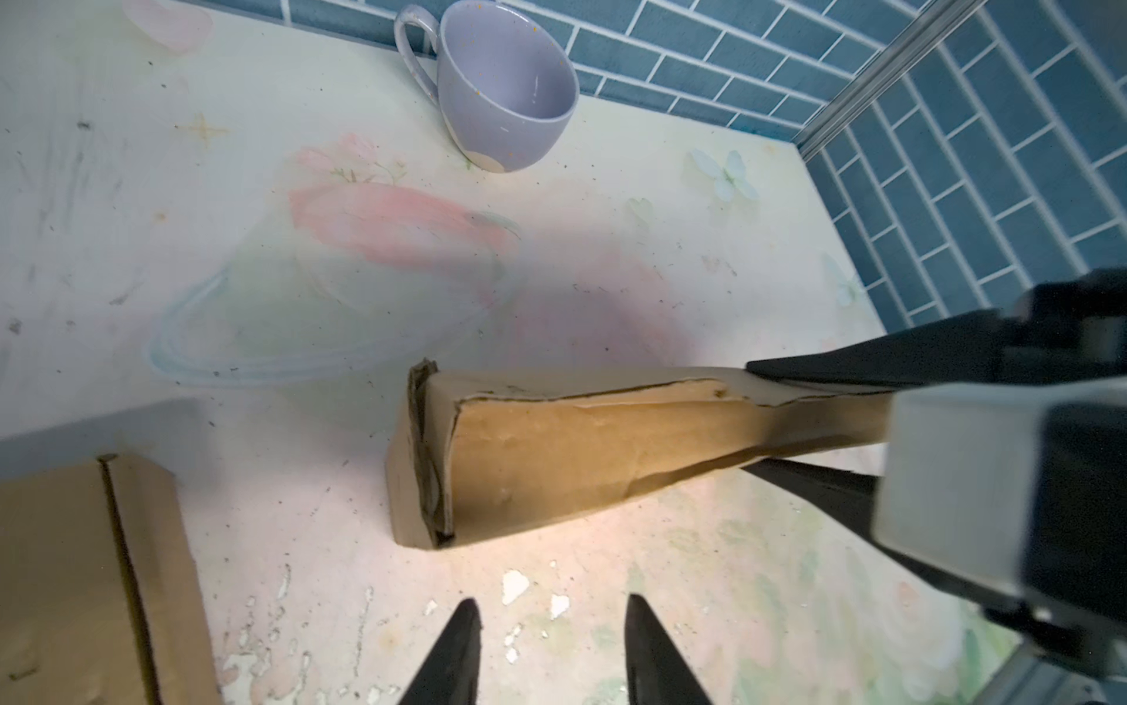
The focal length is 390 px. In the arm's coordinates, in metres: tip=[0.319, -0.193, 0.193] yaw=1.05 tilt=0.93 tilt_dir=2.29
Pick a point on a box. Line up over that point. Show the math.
Box: at (103, 625)
Spot straight below the gripper: (426, 584)
Gap right in the image ≈ -0.132 m
Gap up in the image ≈ -0.009 m
Image right, in the arm's axes = (cos(yaw), sin(yaw)) = (cos(1.05), sin(1.05)) = (0.498, 0.867)
Image up, in the arm's axes = (-sin(yaw), cos(yaw)) = (-0.867, 0.498)
Move = gap right × image right + gap up × image up = -0.132 × (0.498, 0.867) + (-0.009) × (-0.867, 0.498) = (-0.058, -0.119) m
Goal = tip + move = (0.319, -0.193) + (-0.058, -0.119) = (0.261, -0.312) m
Distance to move = √((-0.058)² + (-0.119)²) = 0.132 m
Lined up before moving (within 0.02 m)? 0.132 ≥ 0.02, so no
